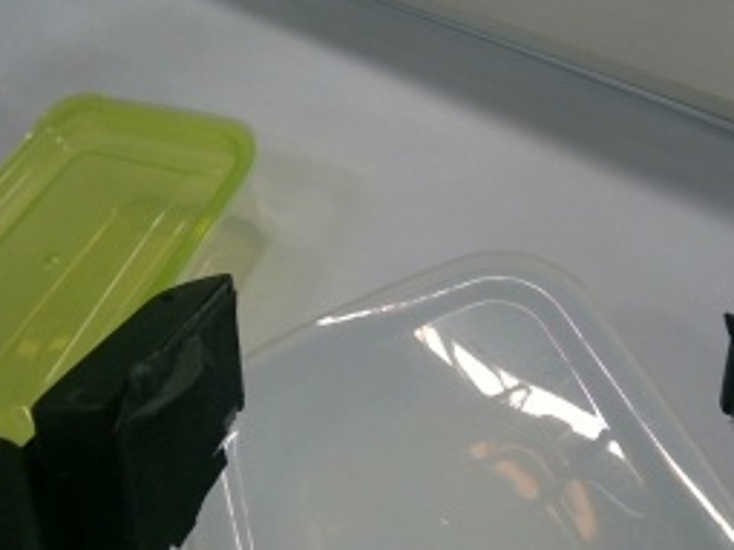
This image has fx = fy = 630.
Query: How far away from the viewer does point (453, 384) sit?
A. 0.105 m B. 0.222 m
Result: B
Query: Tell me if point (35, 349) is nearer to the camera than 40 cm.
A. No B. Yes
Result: B
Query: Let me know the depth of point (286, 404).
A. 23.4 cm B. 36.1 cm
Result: A
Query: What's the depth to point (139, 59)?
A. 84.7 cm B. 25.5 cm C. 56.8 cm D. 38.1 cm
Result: D
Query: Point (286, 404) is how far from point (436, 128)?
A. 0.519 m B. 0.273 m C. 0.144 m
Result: C
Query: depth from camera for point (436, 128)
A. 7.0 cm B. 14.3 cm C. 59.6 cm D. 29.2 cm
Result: D
